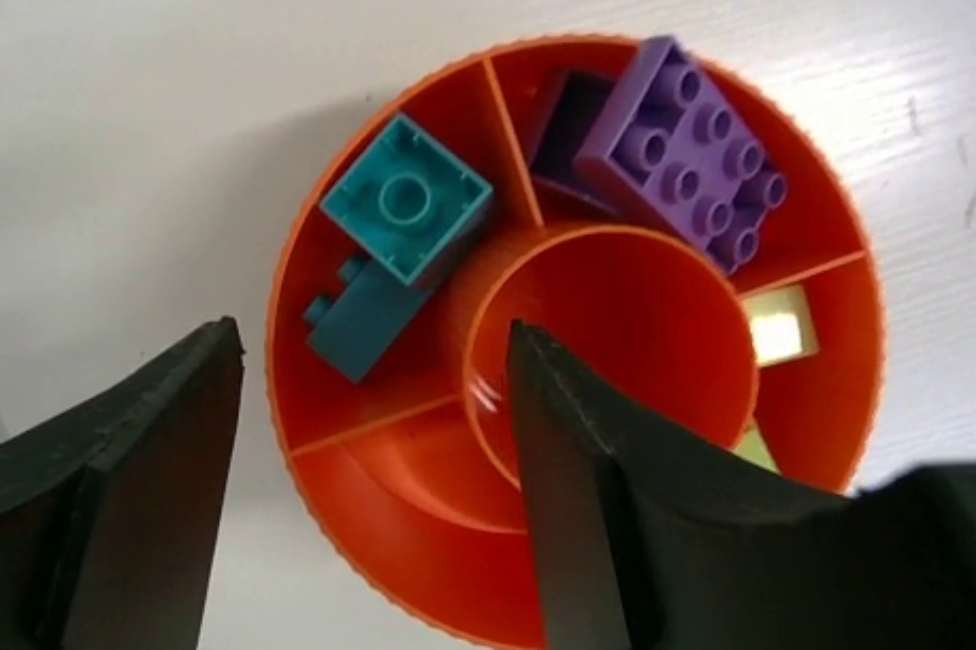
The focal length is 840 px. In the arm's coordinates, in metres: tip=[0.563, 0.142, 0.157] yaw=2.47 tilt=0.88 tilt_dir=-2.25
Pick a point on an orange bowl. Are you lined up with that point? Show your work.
Orange bowl: pixel (403, 467)
Going straight down, the gripper lands at: (379, 310)
Error right in the image ≈ 0.006 m
Error up in the image ≈ -0.053 m
Image right, in the arm's axes = (cos(yaw), sin(yaw)) = (cos(2.47), sin(2.47)) = (-0.783, 0.622)
Image up, in the arm's axes = (-sin(yaw), cos(yaw)) = (-0.622, -0.783)
Move = error right × image right + error up × image up = 0.006 × (-0.783, 0.622) + (-0.053) × (-0.622, -0.783) = (0.028, 0.045) m
Target = tip + move = (0.563, 0.142) + (0.028, 0.045) = (0.591, 0.187) m
Length of the move = √(0.028² + 0.045²) = 0.053 m
Lined up (within 0.02 m)? 0.053 ≥ 0.02, so no
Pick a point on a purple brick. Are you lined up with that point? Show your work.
Purple brick: pixel (668, 154)
Going straight down, the gripper lands at: (379, 310)
Error right in the image ≈ 0.064 m
Error up in the image ≈ 0.037 m
Image right, in the arm's axes = (cos(yaw), sin(yaw)) = (cos(2.47), sin(2.47)) = (-0.783, 0.622)
Image up, in the arm's axes = (-sin(yaw), cos(yaw)) = (-0.622, -0.783)
Move = error right × image right + error up × image up = 0.064 × (-0.783, 0.622) + 0.037 × (-0.622, -0.783) = (-0.073, 0.011) m
Target = tip + move = (0.563, 0.142) + (-0.073, 0.011) = (0.490, 0.153) m
Length of the move = √((-0.073)² + 0.011²) = 0.074 m
Lined up (within 0.02 m)? 0.074 ≥ 0.02, so no
